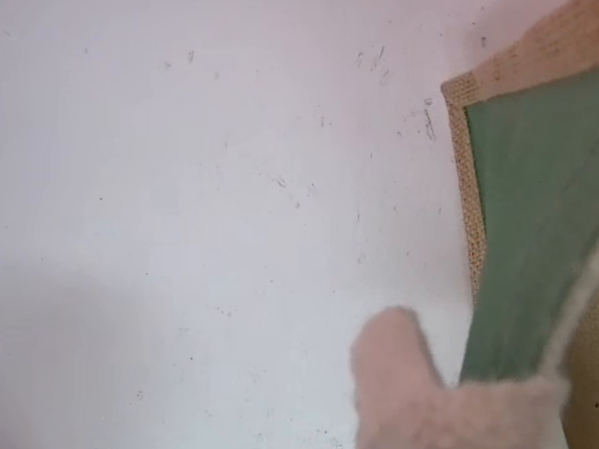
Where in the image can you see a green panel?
(545, 221)

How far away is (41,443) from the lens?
0.369 m

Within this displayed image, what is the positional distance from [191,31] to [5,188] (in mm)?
130

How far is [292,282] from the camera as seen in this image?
0.341 metres

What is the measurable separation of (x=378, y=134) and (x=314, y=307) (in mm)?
94

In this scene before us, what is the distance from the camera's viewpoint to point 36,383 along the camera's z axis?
1.224ft

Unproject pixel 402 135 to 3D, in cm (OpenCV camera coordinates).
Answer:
(5.8, -4.5, 33.1)

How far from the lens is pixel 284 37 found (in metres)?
0.355

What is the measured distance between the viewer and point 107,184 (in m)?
0.374

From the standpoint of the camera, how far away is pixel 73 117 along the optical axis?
1.257 ft

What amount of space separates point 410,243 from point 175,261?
0.418 ft

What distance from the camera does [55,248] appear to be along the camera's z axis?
37.8 centimetres

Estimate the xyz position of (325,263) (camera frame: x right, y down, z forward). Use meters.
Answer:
(0.017, 0.019, 0.337)

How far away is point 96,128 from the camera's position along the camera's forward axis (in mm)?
379
